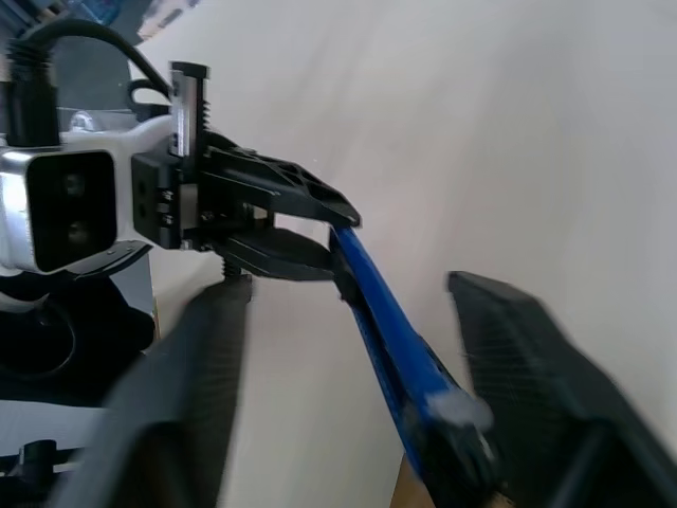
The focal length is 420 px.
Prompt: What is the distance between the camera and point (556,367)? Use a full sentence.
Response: The z-distance from the camera to point (556,367) is 62 millimetres.

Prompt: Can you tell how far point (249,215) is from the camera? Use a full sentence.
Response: Along the camera's viewing axis, point (249,215) is 172 millimetres out.

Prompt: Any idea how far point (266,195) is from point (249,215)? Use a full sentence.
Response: Measured in 3D, the distance from point (266,195) to point (249,215) is 26 millimetres.

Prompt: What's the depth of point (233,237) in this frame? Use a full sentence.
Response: In this image, the depth of point (233,237) is roughly 166 millimetres.

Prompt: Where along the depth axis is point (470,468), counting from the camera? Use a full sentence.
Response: Looking through the camera, point (470,468) is about 69 millimetres away.

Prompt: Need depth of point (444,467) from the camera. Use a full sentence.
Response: The image puts point (444,467) at a depth of 71 millimetres.

